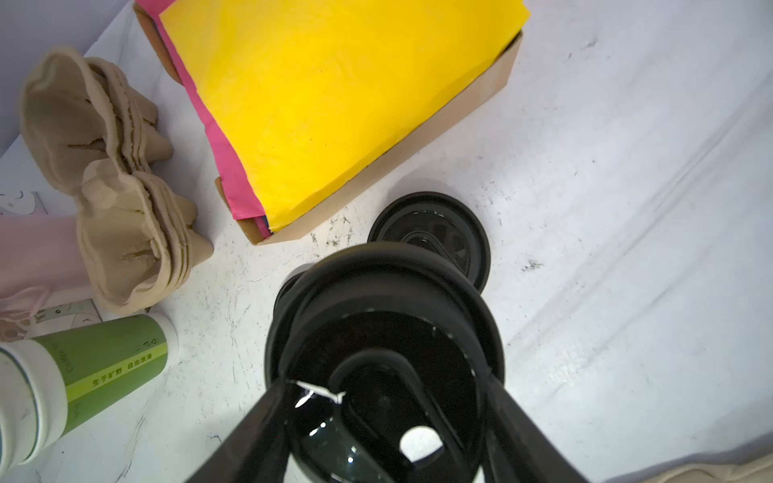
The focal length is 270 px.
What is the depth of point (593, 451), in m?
0.19
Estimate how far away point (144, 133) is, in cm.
24.0
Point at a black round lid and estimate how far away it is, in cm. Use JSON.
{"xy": [428, 220], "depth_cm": 18.5}
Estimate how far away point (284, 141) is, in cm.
20.1
